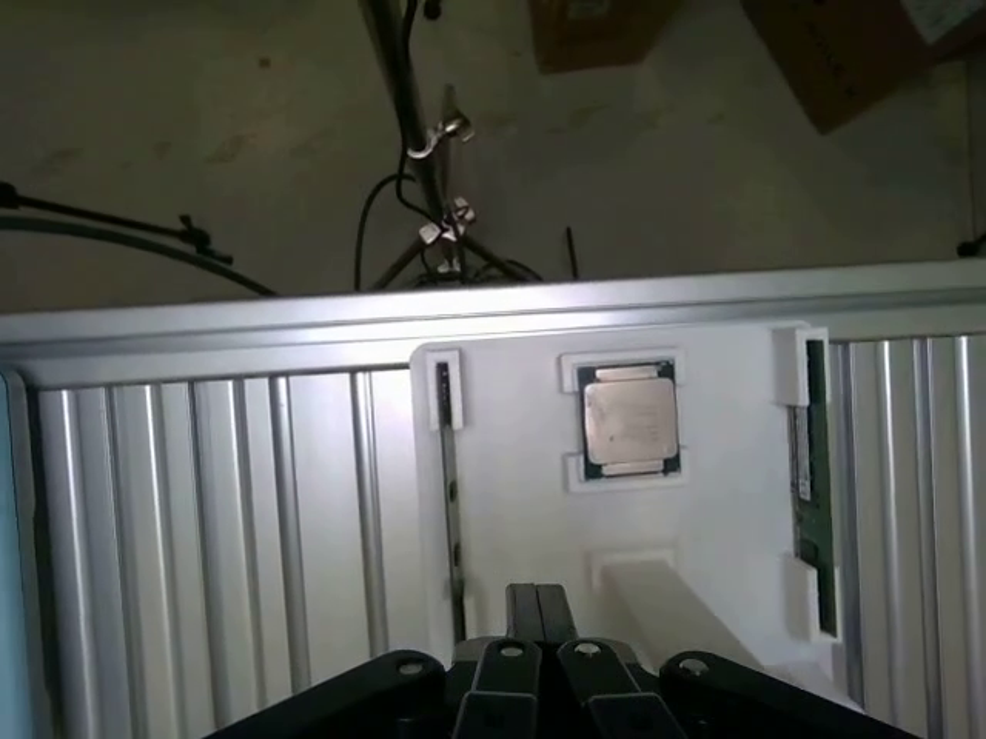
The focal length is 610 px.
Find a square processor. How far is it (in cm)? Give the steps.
Pixel: (632, 399)
Opposite edges: (625, 365), (633, 474)
Apparent span = sqrt((633 - 625)^2 + (474 - 365)^2) = 109 px
Actual span: about 5.1 cm
Depth = focal length * actual span / apparent span = 610 * 5.1 / 109 = 28.5 cm
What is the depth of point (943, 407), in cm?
30.5
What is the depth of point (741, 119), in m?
1.162
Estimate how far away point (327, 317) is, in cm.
29.4
